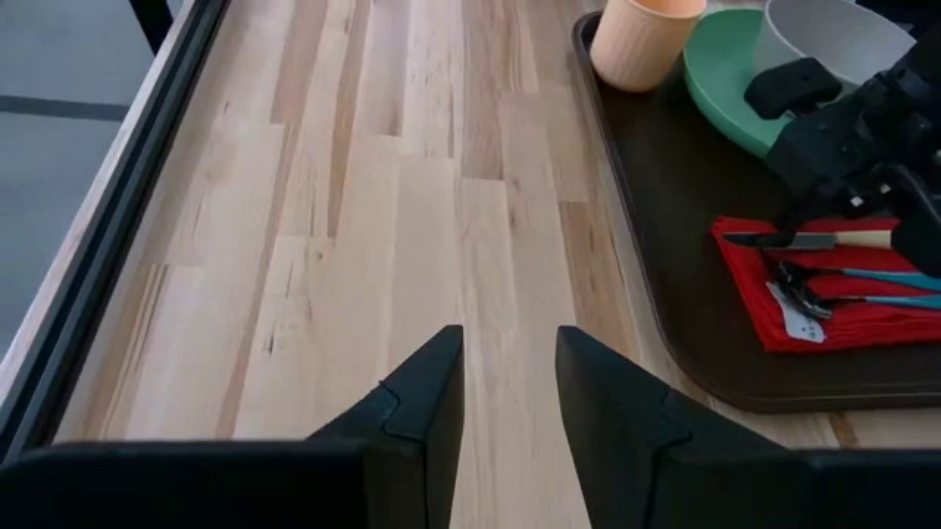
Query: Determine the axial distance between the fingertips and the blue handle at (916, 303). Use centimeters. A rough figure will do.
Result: 26 cm
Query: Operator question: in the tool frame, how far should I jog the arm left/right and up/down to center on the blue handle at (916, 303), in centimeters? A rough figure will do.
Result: 35 cm right / 10 cm down
